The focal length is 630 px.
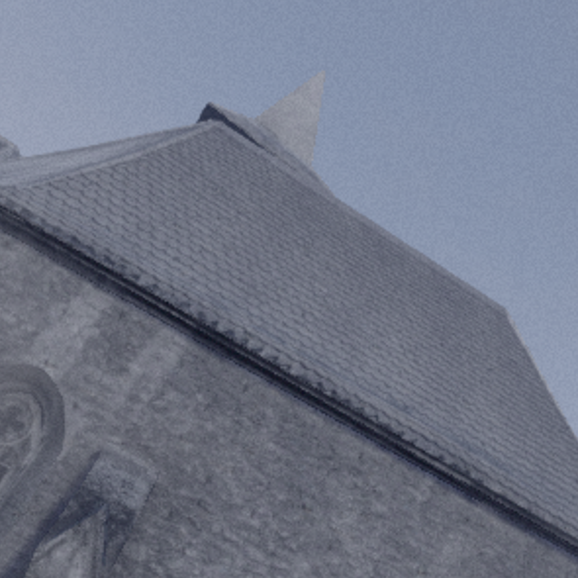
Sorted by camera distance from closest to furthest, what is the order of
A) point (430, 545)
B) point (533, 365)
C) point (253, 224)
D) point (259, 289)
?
point (430, 545) → point (259, 289) → point (253, 224) → point (533, 365)

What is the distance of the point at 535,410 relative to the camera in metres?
9.97

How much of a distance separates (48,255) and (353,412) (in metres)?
3.90

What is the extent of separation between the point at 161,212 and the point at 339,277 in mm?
2908

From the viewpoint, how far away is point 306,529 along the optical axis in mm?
7012

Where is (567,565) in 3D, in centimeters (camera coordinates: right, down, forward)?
(368, 365, 753)

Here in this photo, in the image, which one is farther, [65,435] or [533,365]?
[533,365]

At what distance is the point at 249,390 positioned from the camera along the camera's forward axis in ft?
24.5

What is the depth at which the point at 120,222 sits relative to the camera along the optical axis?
8.45m

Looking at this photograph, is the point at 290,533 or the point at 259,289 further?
the point at 259,289

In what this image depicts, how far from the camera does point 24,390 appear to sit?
7193 mm

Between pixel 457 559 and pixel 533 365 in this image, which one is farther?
pixel 533 365

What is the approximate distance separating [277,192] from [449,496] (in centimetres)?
613

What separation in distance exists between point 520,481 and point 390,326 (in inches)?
122

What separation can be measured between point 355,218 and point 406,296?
212 centimetres

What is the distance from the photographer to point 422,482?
24.6ft

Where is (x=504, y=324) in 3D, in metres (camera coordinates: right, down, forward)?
(4.26, 0.71, 11.90)

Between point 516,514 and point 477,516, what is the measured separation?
1.65ft

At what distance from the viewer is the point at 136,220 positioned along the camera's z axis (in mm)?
8662

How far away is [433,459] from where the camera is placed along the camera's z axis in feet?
24.4

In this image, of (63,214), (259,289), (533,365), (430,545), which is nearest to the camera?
(430,545)

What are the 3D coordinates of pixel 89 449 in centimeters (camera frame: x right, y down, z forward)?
(-210, 175, 685)

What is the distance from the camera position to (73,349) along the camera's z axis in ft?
23.6
